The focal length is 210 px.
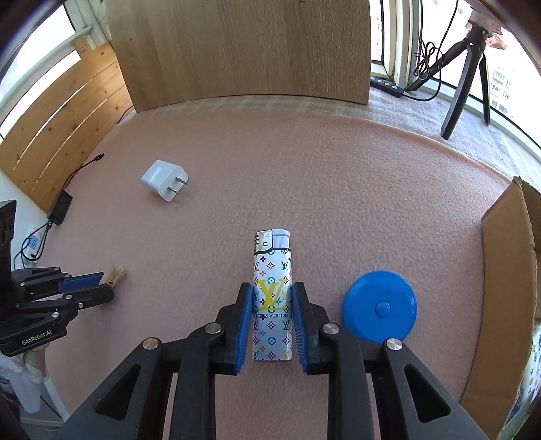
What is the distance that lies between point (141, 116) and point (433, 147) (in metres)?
0.568

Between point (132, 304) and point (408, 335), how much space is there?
8.81 inches

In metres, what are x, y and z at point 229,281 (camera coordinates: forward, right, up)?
(0.147, -0.030, -0.033)

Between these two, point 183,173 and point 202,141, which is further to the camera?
point 202,141

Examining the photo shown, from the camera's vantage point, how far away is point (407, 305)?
103 mm

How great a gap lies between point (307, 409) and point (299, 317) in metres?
0.074

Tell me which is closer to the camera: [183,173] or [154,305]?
[154,305]

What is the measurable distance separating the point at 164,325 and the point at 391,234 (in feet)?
0.622

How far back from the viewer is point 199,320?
13.7 centimetres

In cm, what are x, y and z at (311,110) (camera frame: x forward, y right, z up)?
(23.2, 5.1, 16.1)

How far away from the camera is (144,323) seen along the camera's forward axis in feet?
0.469

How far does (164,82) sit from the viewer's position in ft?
0.994

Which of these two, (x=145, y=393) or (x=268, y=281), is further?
(x=268, y=281)

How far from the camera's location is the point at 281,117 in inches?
9.00

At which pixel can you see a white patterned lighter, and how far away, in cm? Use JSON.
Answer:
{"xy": [272, 294], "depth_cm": 11.6}

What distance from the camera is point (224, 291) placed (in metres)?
0.144

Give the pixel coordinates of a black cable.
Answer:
(85, 165)

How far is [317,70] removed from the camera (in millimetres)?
210

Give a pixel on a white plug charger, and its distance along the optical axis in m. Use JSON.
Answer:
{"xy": [165, 184], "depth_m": 0.186}

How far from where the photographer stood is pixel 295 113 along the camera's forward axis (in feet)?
0.748

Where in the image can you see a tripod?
[465, 78]

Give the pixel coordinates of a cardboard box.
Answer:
[504,281]

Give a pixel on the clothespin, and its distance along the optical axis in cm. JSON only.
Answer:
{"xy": [115, 273], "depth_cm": 15.8}
